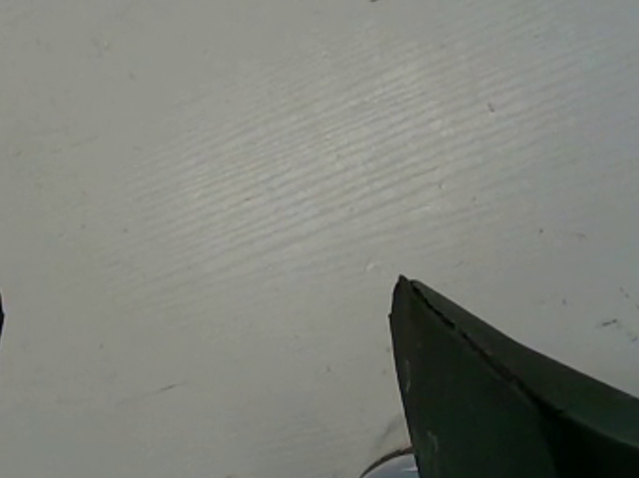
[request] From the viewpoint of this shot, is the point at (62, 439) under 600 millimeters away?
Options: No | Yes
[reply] Yes
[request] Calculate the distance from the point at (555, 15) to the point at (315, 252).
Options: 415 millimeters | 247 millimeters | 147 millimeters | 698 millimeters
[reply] 147 millimeters
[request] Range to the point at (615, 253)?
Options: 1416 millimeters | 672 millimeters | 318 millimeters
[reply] 318 millimeters
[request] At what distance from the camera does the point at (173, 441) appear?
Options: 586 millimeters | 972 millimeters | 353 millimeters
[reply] 353 millimeters
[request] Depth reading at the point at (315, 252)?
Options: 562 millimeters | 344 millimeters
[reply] 344 millimeters
